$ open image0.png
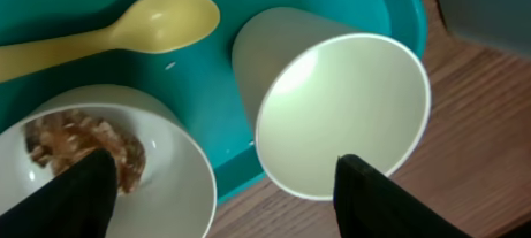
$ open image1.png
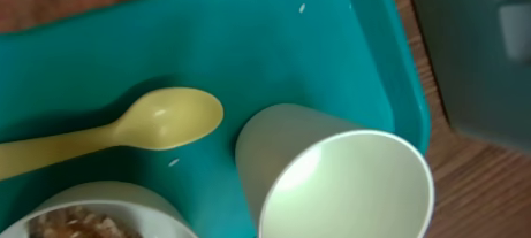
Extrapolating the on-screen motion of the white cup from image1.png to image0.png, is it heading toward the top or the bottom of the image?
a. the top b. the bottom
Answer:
a
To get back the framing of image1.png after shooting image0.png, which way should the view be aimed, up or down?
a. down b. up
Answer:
b
